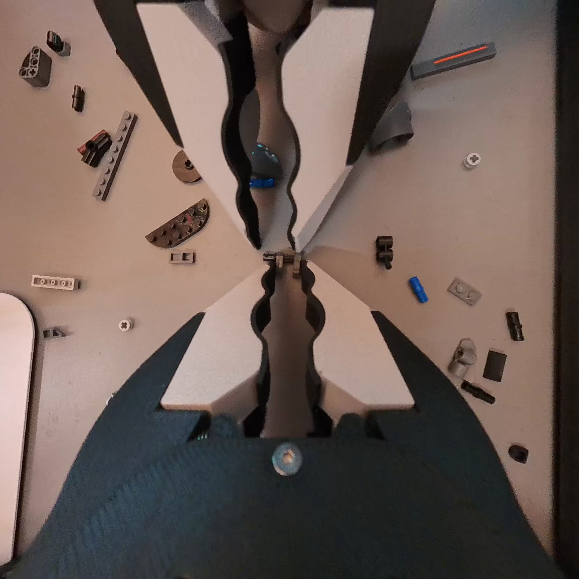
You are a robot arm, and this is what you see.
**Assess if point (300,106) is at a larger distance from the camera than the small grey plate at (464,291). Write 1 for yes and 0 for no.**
0

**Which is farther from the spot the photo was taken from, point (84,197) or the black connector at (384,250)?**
point (84,197)

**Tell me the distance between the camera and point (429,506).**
0.043 meters

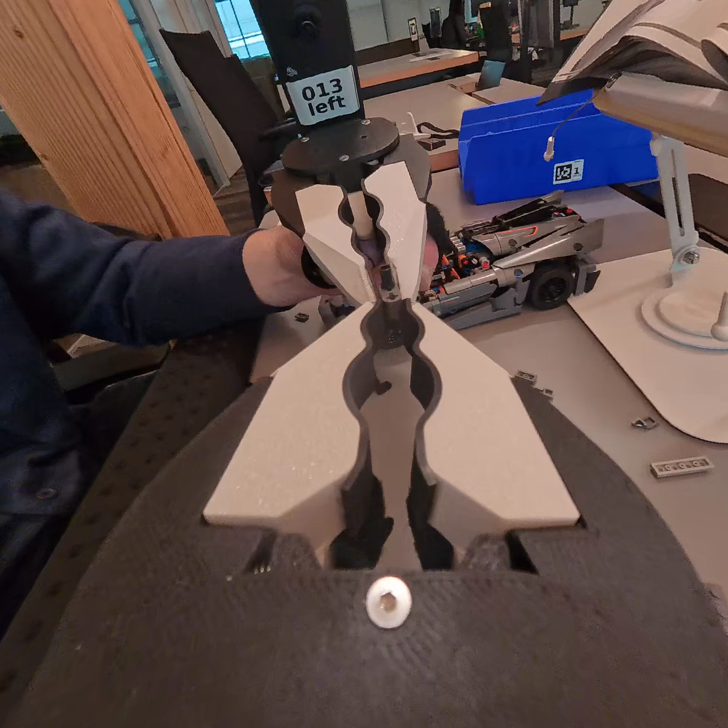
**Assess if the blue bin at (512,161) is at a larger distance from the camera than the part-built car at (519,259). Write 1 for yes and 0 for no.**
1

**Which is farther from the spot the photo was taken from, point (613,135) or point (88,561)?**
point (613,135)

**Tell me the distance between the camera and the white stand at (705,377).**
0.257 meters

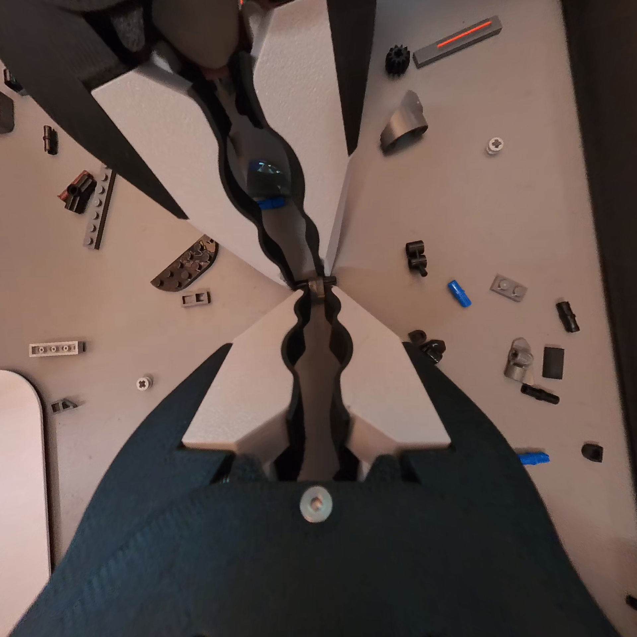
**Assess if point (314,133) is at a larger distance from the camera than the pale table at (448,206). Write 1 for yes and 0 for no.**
0

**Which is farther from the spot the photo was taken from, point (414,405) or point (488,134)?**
point (488,134)

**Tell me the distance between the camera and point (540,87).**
0.146 meters

